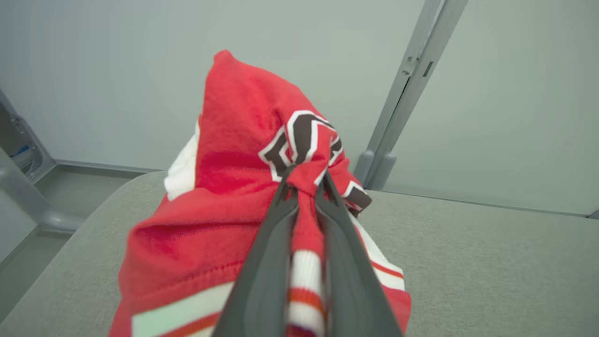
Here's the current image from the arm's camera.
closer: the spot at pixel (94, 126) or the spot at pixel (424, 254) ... spot at pixel (424, 254)
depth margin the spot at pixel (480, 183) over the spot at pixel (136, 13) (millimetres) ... 261
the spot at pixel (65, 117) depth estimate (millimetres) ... 614
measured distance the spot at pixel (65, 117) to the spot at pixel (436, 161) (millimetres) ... 1073
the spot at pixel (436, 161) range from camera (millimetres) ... 659
